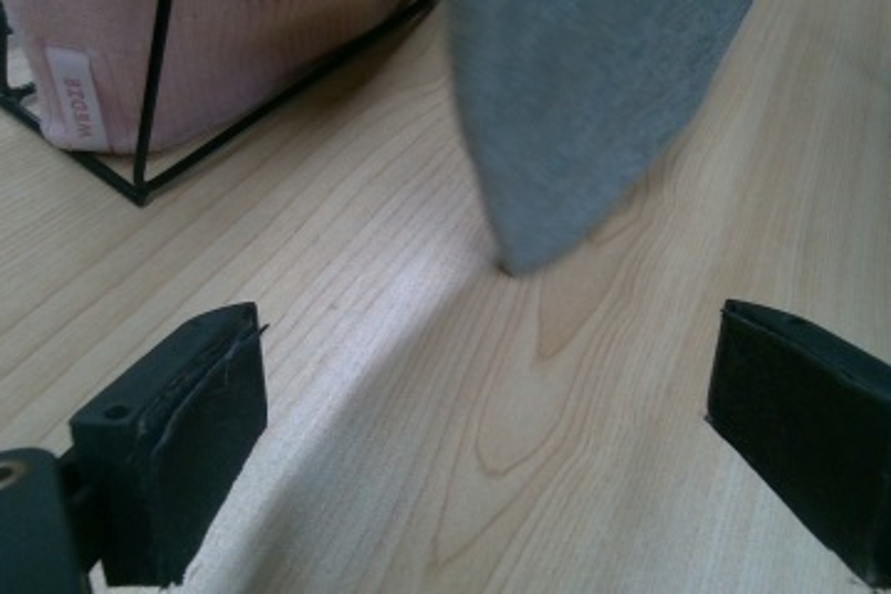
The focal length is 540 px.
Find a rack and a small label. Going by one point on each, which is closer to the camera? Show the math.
Rack: at (137, 186), depth ≈ 17.2 cm
Small label: at (68, 63), depth ≈ 15.0 cm
Depths: 15.0 < 17.2
Closer to the camera: small label
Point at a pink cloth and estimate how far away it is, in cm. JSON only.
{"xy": [243, 43], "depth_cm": 18.4}
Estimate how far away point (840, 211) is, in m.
0.243
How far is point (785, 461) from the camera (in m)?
0.076
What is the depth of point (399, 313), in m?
0.173
